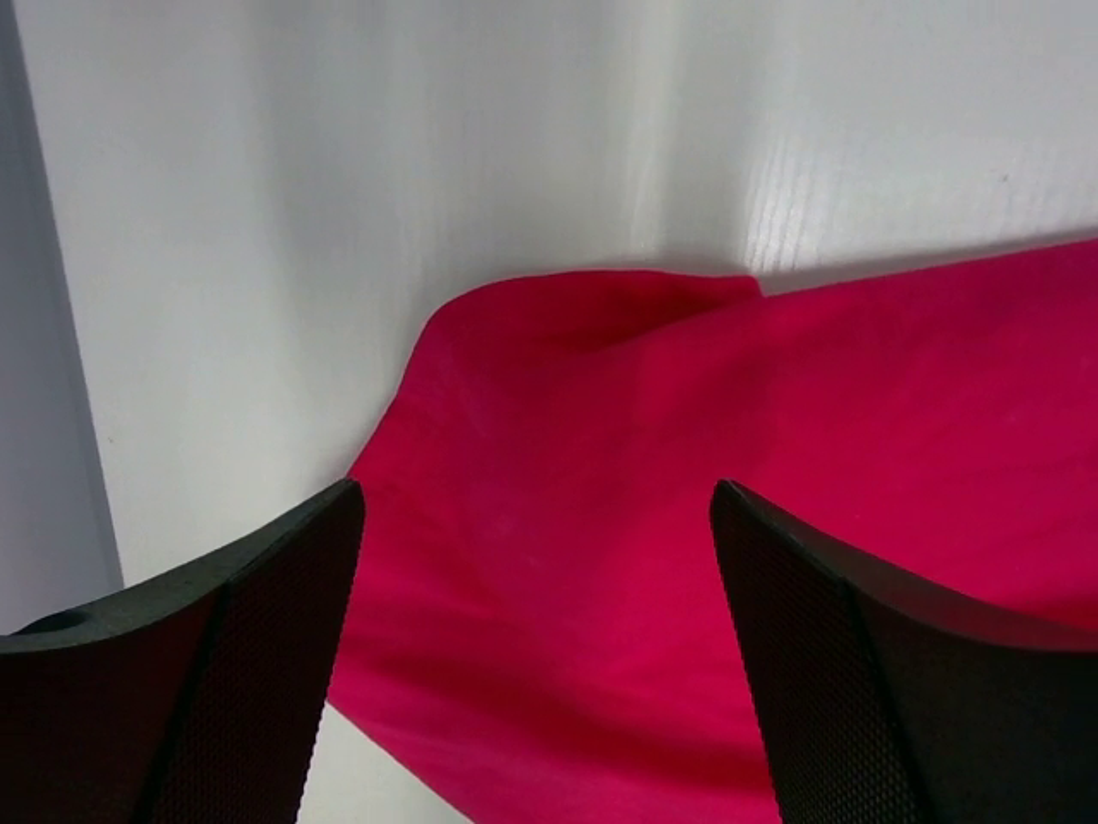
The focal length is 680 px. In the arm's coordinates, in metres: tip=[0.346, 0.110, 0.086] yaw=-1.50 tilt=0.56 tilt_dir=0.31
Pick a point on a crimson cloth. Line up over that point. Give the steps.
Crimson cloth: pixel (539, 656)
Where the gripper would land: (562, 420)
Offset right in the image: about -0.007 m
Offset up in the image: about -0.090 m
Image right, in the arm's axes = (cos(yaw), sin(yaw)) = (cos(-1.50), sin(-1.50)) = (0.071, -0.997)
Image up, in the arm's axes = (-sin(yaw), cos(yaw)) = (0.997, 0.071)
Move = offset right * image right + offset up * image up = -0.007 * (0.071, -0.997) + (-0.090) * (0.997, 0.071) = (-0.090, 0.001) m
New position = tip + move = (0.346, 0.110) + (-0.090, 0.001) = (0.256, 0.111) m
Length of the move = sqrt((-0.090)^2 + 0.001^2) = 0.090 m
Lined up already (within 0.02 m)? 0.090 >= 0.02, so no
